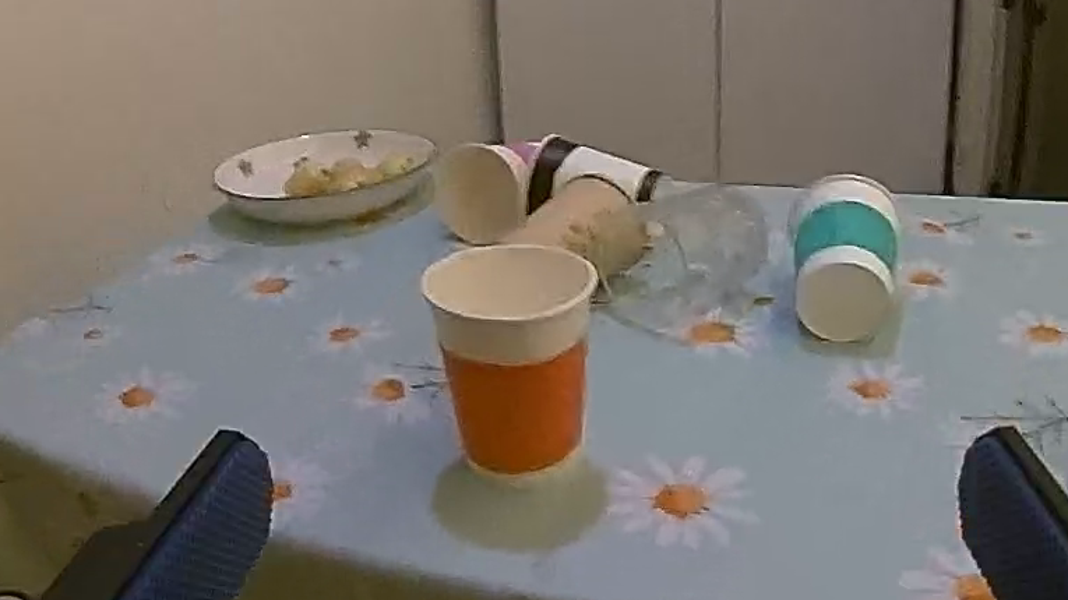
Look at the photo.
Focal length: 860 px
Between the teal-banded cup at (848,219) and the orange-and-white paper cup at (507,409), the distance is 24.5 centimetres.
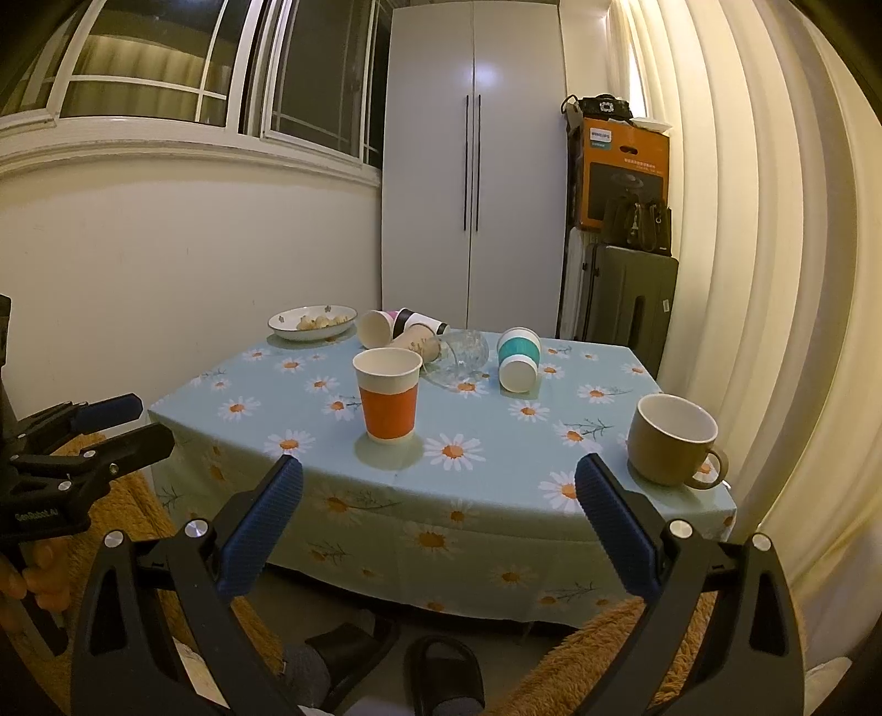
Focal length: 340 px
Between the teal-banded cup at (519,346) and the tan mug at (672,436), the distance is 27.1 centimetres.
